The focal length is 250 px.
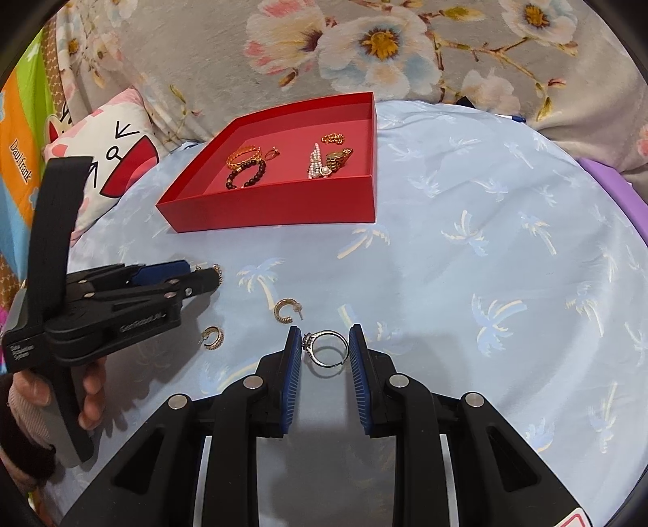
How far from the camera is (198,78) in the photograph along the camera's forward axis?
0.387 metres

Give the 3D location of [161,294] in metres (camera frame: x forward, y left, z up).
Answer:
(0.128, 0.099, -0.013)

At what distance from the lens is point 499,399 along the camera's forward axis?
10.0 centimetres

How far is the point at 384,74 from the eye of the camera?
35.1 cm

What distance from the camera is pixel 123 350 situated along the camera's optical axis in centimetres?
16.5

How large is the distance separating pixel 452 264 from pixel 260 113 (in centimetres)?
38.1

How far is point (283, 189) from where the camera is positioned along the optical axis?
197 mm

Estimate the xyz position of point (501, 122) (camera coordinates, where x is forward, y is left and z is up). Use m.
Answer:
(0.268, -0.277, 0.236)

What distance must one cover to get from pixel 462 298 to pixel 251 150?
0.365 metres

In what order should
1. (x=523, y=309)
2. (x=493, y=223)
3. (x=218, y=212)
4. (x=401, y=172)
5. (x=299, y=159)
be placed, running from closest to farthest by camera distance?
1. (x=523, y=309)
2. (x=493, y=223)
3. (x=218, y=212)
4. (x=401, y=172)
5. (x=299, y=159)

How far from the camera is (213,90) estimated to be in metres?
0.420

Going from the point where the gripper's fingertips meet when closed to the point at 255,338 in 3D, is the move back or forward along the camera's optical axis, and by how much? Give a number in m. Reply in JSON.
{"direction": "forward", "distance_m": 0.029}

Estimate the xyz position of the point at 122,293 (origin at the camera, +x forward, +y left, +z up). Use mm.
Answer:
(104, 112, -12)

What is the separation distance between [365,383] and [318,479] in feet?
0.228

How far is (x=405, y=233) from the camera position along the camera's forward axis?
0.199 meters

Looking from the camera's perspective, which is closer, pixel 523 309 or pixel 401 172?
pixel 523 309

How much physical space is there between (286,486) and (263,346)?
89 mm

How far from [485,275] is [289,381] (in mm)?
154

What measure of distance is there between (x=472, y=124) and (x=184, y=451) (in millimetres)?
443

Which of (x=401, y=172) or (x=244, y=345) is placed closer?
(x=244, y=345)

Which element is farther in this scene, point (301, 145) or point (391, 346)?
point (301, 145)

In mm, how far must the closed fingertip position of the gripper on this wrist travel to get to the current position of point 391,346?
39

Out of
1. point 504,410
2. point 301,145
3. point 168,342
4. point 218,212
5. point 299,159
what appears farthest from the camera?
point 301,145

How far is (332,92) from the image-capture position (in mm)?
412

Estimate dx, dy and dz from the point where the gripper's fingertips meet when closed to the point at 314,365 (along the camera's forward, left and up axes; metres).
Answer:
(0.010, 0.008, -0.018)

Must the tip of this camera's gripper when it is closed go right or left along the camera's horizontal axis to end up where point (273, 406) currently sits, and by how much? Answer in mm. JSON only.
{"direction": "left", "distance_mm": 18}

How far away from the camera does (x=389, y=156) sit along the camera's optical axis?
28.9cm
